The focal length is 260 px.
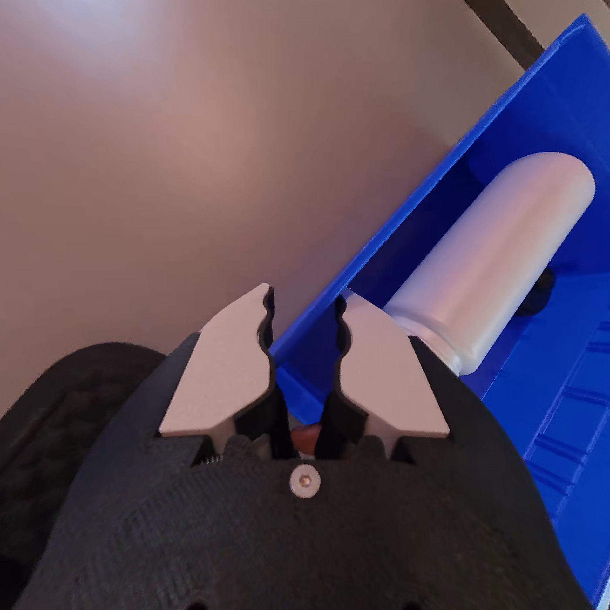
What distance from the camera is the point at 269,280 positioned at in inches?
7.86

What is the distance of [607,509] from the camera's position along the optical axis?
0.155 meters

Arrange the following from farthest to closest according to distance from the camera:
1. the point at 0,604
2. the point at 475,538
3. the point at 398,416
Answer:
1. the point at 0,604
2. the point at 398,416
3. the point at 475,538

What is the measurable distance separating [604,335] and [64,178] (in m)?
0.425

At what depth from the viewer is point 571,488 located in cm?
17.2

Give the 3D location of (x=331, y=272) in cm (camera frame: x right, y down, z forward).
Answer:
(2.2, -2.7, 21.4)

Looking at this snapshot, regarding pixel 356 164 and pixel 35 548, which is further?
pixel 356 164

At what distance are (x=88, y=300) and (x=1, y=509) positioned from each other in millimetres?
118

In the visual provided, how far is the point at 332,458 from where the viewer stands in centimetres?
14.8

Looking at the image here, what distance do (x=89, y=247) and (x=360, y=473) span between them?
8.13 inches

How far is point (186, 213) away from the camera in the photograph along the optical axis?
186 millimetres

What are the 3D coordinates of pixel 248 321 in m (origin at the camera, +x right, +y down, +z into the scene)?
(-0.022, 0.006, 0.100)

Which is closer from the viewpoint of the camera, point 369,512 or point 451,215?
point 369,512

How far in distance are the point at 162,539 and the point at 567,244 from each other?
1.171 feet

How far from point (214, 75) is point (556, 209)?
0.859 feet

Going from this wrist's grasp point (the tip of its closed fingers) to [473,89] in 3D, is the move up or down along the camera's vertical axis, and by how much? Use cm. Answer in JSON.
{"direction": "up", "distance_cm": 21.6}

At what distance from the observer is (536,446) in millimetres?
199

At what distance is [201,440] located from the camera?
0.201 feet

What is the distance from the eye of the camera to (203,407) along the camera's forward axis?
0.068m

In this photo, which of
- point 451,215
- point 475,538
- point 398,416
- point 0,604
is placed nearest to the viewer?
point 475,538

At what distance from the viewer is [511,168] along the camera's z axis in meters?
0.191

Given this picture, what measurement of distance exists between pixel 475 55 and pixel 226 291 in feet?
1.166

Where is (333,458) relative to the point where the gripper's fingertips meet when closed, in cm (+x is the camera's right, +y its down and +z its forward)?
(1.8, 9.7, 0.3)

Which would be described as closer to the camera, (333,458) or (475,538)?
(475,538)

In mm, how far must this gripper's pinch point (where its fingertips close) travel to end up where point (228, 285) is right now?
73

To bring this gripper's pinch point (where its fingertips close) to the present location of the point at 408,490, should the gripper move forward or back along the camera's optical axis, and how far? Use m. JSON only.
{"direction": "back", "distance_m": 0.096}

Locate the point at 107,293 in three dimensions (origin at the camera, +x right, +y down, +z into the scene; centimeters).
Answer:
(-13.1, -0.8, 17.0)
